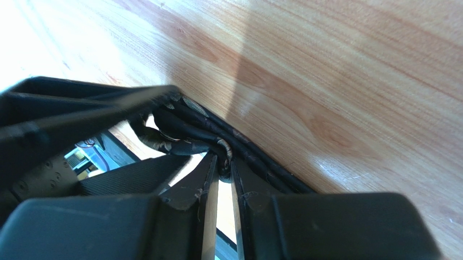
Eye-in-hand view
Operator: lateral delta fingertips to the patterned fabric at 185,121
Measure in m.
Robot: left 0.027
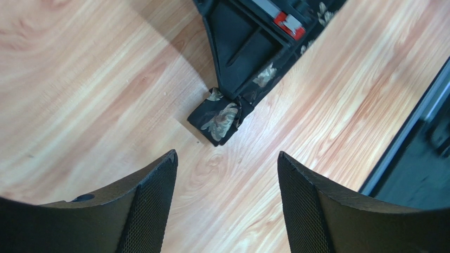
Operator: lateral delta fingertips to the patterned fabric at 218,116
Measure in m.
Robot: left 0.009
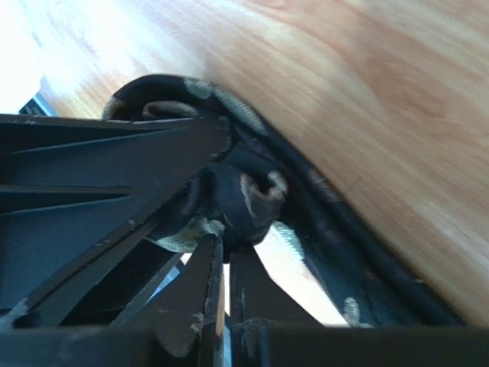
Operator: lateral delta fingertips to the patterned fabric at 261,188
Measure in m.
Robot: right 0.010
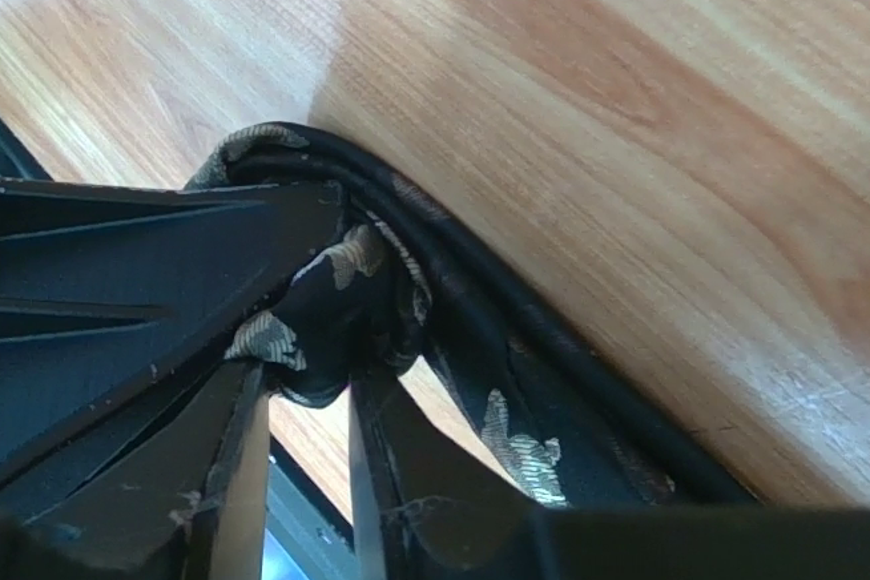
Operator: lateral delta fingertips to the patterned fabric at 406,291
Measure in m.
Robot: right 0.016
